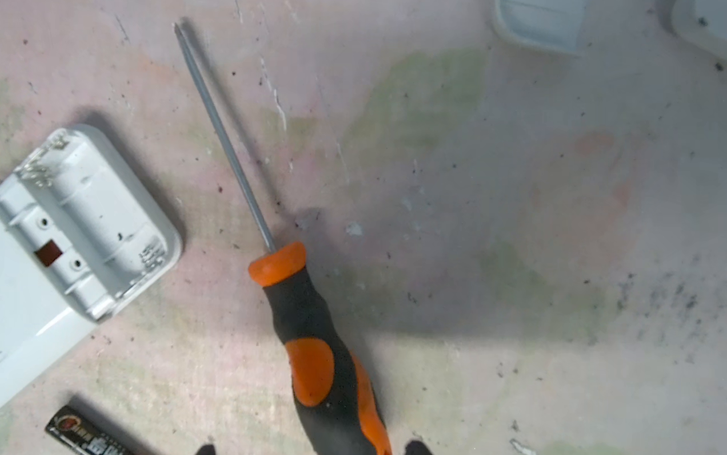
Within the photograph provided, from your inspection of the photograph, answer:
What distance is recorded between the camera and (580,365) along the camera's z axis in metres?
0.149

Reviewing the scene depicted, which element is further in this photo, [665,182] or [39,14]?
[665,182]

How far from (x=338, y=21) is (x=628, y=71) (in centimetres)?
9.3

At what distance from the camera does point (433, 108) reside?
0.134 m

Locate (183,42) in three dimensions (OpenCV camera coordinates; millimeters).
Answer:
(-59, -56, 120)

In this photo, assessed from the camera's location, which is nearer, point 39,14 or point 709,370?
point 39,14

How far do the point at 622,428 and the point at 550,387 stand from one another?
3.0 centimetres

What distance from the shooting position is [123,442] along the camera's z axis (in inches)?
5.29

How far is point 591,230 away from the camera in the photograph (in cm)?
14.4

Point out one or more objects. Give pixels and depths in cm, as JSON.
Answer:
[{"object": "orange-and-black screwdriver", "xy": [319, 359], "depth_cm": 11.7}]

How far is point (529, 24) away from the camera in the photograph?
0.440ft

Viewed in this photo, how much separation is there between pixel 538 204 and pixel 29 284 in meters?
0.168

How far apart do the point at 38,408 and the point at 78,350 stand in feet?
0.095

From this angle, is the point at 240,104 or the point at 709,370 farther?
the point at 709,370

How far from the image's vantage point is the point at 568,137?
0.139 meters

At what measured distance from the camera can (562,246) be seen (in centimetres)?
14.3

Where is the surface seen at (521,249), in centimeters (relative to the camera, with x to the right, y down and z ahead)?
(5.2, 0.7, 14.2)

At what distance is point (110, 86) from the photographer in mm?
121
